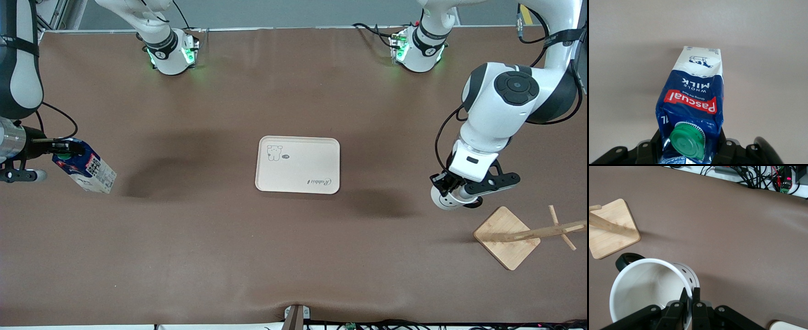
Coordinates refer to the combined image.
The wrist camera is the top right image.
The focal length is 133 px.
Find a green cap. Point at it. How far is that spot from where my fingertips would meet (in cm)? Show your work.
Where the fingertips would meet: at (690, 130), depth ≈ 16.4 cm
Green cap: at (687, 141), depth ≈ 10.5 cm
Forward = object depth − fingertip depth = 10.5 − 16.4 = -5.9 cm
Right of the fingertips ≈ 0.2 cm
Down from the fingertips ≈ -1.3 cm
Distance = √(forward² + right² + down²) = √((-5.9)² + 0.2² + (-1.3)²) = 6.0 cm
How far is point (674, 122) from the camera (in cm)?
11.1
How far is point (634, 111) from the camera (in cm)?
48.0
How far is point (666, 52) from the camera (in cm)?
40.0
